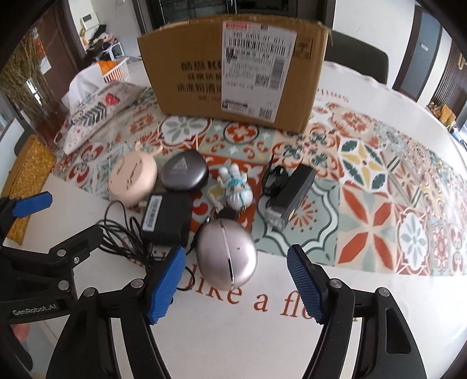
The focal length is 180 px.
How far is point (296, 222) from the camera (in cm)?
17.7
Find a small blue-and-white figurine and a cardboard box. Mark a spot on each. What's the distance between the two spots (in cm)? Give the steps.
Small blue-and-white figurine: at (239, 194), depth: about 16.6 cm
Cardboard box: at (192, 74), depth: about 18.5 cm
Offset in the image plane: about 16.7 cm
Depth offset = 18.5 - 16.6 = 1.9 cm
Straight-line distance = sqrt(offset in the image plane^2 + depth offset^2) = sqrt(16.7^2 + 1.9^2) = 16.8 cm
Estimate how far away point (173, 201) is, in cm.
16.5
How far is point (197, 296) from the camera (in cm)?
15.1
